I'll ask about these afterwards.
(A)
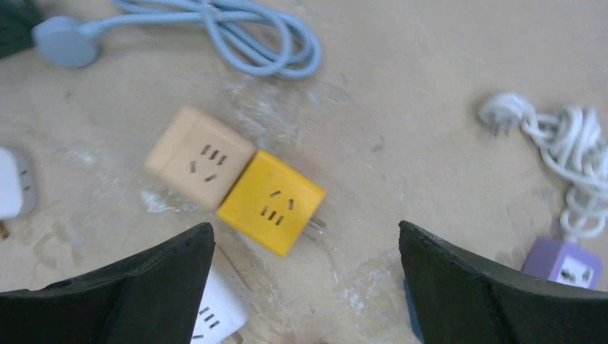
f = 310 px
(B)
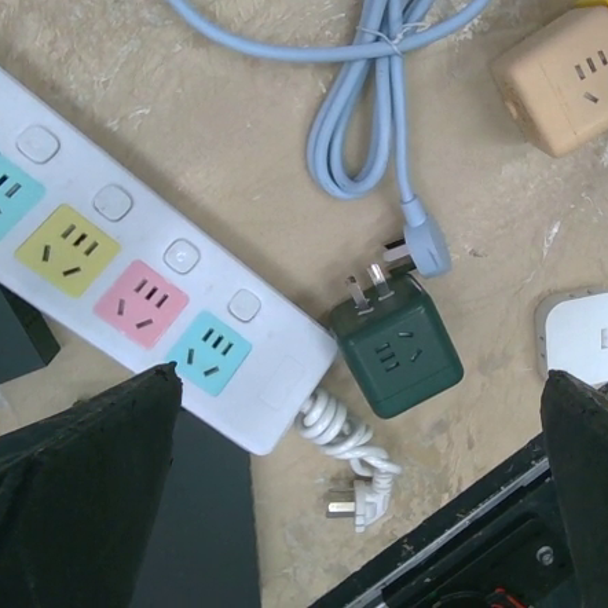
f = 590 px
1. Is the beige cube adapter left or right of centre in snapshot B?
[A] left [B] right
B
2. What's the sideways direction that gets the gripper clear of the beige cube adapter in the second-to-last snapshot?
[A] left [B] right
B
